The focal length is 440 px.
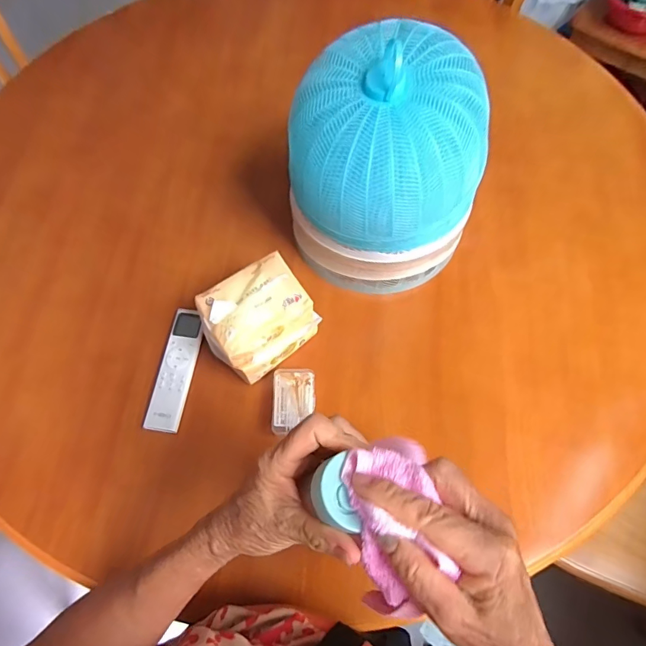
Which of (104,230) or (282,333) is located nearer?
(282,333)

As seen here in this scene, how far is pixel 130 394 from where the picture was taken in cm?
56.5

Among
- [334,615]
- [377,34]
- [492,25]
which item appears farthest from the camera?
[492,25]

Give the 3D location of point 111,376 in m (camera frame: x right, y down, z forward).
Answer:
(-0.292, 0.078, 0.579)

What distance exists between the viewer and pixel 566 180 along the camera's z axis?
73.9cm

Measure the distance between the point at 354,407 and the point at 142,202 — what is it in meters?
0.488

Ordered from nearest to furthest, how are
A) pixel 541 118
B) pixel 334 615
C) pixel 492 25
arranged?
pixel 334 615 < pixel 541 118 < pixel 492 25

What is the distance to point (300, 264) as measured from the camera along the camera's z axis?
0.654 metres

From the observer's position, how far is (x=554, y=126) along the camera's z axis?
80.8cm

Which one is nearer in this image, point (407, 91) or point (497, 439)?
point (407, 91)

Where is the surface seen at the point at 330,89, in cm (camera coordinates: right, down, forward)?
(0.5, -24.1, 50.9)

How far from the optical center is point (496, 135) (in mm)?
810

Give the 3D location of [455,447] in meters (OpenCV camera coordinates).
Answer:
(0.166, 0.162, 0.541)

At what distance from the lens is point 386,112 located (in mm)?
488

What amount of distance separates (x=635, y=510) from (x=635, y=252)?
1.543 ft

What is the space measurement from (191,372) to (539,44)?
2.860 ft

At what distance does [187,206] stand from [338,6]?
531 mm

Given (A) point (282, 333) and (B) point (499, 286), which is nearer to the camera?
(A) point (282, 333)

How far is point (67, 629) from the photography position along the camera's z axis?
0.271 metres

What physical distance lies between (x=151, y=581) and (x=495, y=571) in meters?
0.225

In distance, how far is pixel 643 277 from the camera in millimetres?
662

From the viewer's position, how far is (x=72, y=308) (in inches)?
24.92

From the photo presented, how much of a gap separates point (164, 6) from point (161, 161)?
400 mm
